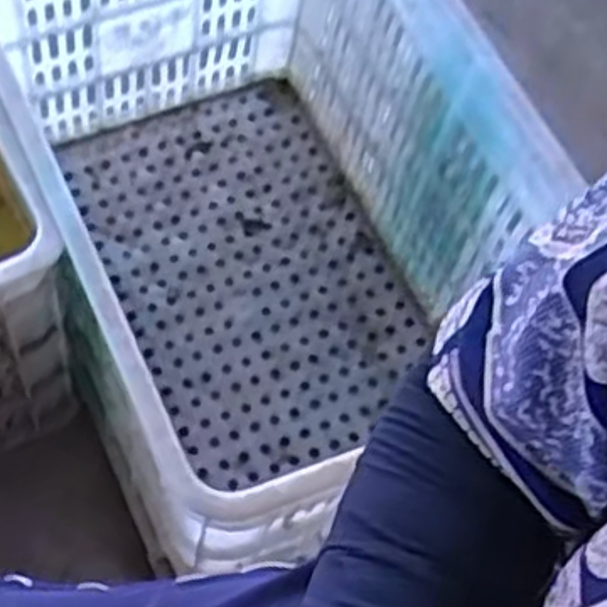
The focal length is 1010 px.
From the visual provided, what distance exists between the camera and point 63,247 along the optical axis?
67.5 centimetres

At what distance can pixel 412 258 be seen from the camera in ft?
3.233

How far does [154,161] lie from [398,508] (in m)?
0.745

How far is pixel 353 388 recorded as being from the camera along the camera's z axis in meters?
0.944

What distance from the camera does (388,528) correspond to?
32.7cm

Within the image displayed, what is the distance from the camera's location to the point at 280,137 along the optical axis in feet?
3.468

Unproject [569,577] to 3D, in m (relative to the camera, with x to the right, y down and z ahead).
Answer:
(0.081, 0.084, 0.315)

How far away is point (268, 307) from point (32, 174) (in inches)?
12.92

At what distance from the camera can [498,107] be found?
2.605 feet

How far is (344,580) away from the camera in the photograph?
1.057 ft

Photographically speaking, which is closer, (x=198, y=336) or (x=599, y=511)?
(x=599, y=511)

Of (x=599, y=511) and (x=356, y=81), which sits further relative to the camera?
(x=356, y=81)

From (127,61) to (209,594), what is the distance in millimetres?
638

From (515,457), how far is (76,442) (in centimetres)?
64.5

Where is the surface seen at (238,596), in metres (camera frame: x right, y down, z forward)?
(-0.029, 0.134, 0.454)

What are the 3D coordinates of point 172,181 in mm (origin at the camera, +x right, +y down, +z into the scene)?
(-130, -119, 1019)

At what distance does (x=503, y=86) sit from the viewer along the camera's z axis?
79.2cm

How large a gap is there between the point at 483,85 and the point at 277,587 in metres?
0.468

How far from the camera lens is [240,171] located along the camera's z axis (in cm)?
103.8

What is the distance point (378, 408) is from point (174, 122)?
35.5cm
